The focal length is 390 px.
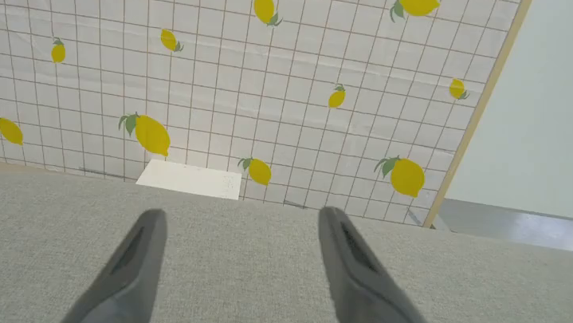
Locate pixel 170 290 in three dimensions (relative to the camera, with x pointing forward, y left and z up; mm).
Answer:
(263, 81, -91)

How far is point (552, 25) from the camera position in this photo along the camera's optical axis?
1016 mm

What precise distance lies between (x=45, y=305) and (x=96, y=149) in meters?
0.738

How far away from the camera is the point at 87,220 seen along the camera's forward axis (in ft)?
1.054

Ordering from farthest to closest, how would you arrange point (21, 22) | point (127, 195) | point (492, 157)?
point (492, 157)
point (21, 22)
point (127, 195)

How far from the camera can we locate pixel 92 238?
299 mm

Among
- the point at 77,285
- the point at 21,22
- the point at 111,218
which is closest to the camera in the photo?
the point at 77,285

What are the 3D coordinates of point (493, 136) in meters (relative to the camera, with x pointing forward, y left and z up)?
(1.130, -0.541, 0.063)

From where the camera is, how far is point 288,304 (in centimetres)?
27.6

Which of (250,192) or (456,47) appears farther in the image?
(250,192)

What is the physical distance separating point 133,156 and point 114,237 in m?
0.642

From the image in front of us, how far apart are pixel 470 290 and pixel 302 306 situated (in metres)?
0.151

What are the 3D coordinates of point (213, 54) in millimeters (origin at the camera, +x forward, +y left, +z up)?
(816, 151, 221)

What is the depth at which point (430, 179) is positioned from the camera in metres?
0.964

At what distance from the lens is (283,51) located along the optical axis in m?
0.823

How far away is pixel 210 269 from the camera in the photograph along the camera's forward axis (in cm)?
29.3

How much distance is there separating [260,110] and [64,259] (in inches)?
25.19

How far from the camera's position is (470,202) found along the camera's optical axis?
121.7 centimetres

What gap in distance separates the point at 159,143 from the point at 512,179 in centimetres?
97.0

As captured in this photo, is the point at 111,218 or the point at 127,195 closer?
the point at 111,218

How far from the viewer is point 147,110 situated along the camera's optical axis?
0.858m

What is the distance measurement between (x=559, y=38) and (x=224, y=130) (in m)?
0.819

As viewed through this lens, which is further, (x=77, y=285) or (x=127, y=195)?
(x=127, y=195)
